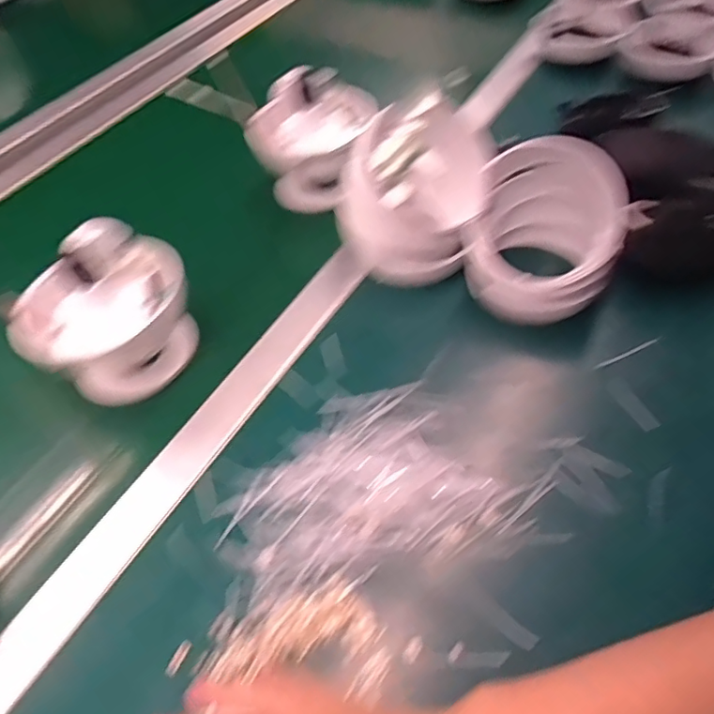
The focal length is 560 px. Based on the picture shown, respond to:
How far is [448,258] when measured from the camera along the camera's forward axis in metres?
0.475

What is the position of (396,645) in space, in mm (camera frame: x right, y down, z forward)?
(24, 174, 327)

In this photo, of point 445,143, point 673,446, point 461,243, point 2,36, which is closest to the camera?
point 673,446

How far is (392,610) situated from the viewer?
1.115 feet

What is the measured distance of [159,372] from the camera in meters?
0.488

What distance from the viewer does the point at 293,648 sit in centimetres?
33.2

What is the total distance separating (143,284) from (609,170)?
378 millimetres

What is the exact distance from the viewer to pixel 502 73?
0.781m

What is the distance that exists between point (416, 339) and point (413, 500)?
175 mm

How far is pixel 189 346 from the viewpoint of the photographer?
50.5 centimetres

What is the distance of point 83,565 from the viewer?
0.399 m

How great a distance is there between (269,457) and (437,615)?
0.166m

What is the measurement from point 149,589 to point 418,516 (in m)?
0.180

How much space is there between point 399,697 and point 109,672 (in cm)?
17.7

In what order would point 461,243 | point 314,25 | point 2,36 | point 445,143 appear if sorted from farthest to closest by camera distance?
point 2,36 → point 314,25 → point 445,143 → point 461,243

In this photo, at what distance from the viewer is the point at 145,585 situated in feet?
1.196

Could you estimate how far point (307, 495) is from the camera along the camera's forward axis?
39.5cm

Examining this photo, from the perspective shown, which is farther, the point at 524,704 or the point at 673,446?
the point at 673,446

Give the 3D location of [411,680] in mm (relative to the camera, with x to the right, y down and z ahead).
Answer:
(32, 188, 314)

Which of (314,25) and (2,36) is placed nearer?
(314,25)

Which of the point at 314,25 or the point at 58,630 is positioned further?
the point at 314,25

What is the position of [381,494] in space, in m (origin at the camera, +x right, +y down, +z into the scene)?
(0.018, 0.097, 0.385)

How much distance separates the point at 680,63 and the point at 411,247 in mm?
475
